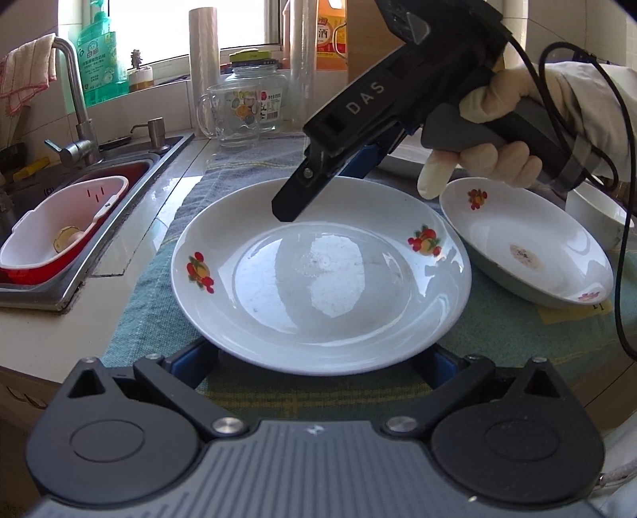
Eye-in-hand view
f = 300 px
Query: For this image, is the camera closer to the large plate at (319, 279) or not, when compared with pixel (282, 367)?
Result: No.
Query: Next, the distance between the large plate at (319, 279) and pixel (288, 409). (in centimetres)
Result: 8.5 cm.
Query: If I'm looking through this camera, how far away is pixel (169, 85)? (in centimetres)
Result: 46.6 cm.
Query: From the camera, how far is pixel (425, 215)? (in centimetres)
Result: 20.2 cm.
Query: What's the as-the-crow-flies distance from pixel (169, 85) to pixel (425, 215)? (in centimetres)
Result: 56.6 cm.
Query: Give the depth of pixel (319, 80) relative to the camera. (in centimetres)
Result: 49.9 cm.
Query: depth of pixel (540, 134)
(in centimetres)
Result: 12.8 cm.
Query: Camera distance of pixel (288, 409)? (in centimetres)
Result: 12.7 cm.
